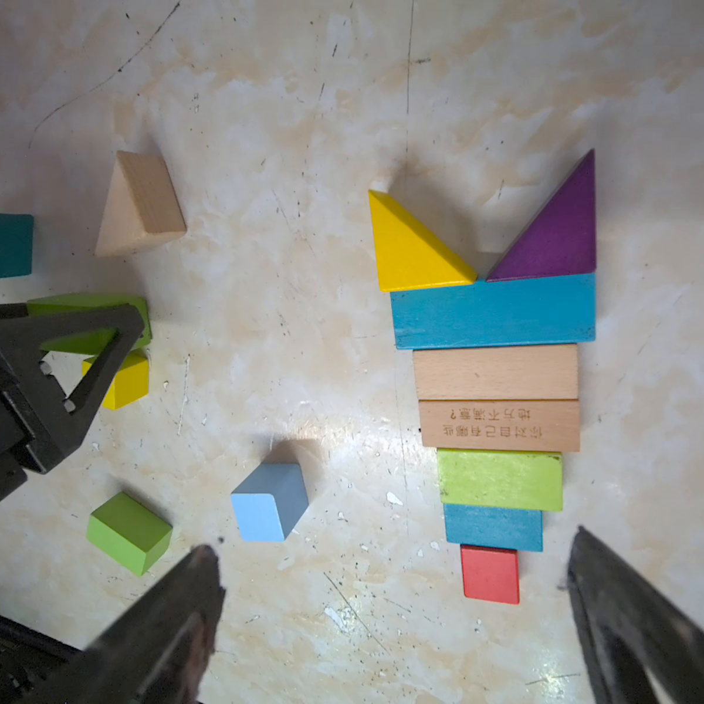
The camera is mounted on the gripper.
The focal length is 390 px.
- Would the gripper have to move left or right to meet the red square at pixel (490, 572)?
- Easy: right.
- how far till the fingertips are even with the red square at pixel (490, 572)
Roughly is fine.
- Around 8 centimetres forward.
